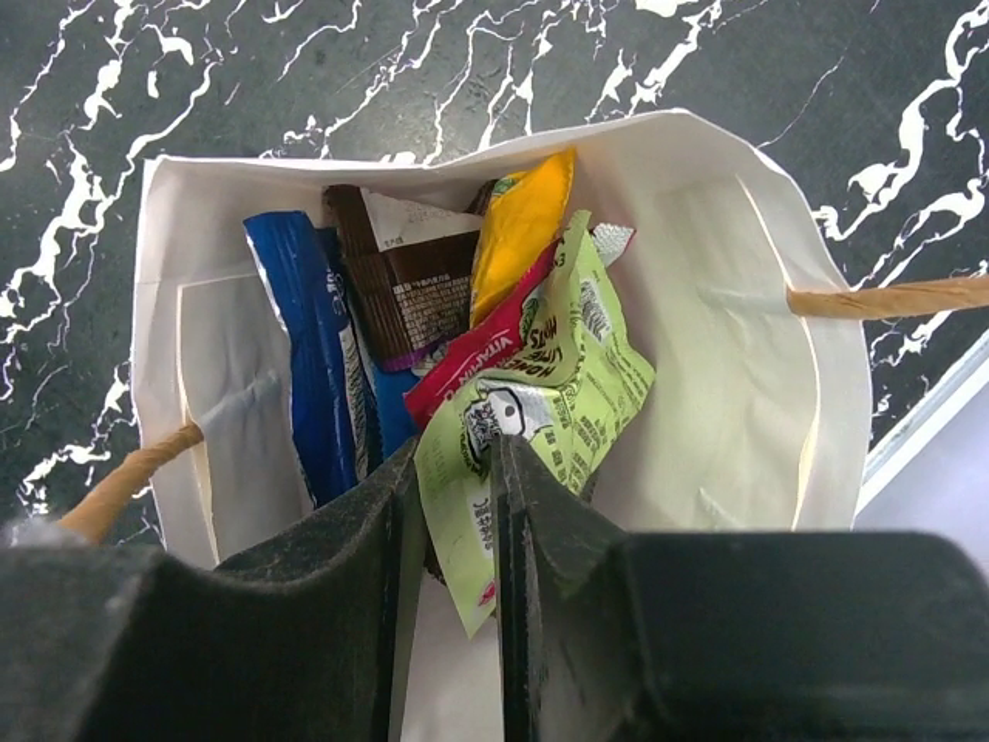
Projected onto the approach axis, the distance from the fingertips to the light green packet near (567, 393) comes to 0.7 centimetres.
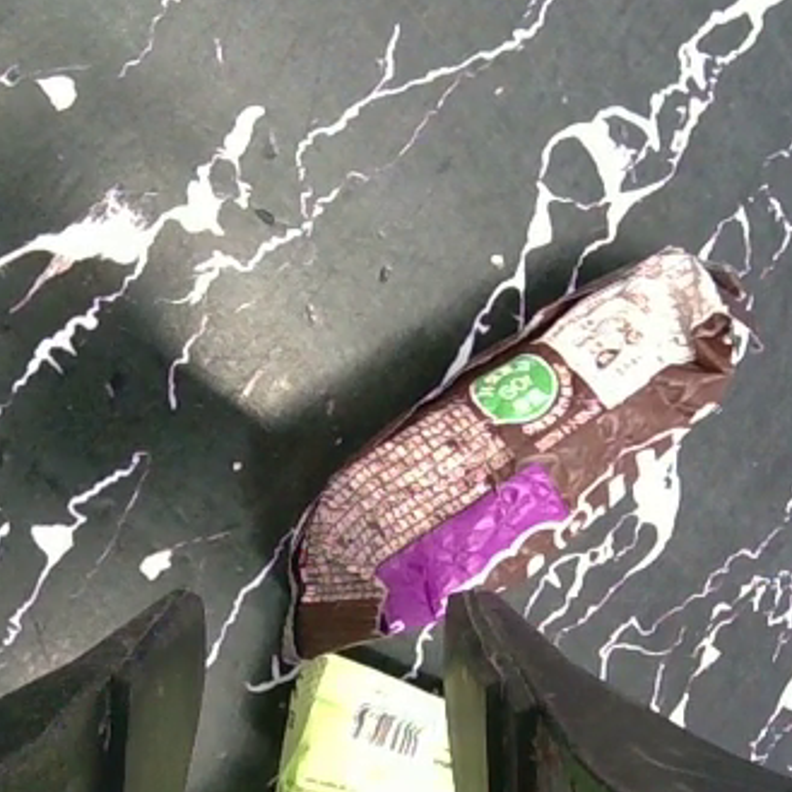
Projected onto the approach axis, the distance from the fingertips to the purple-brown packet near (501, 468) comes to 3.0 centimetres.
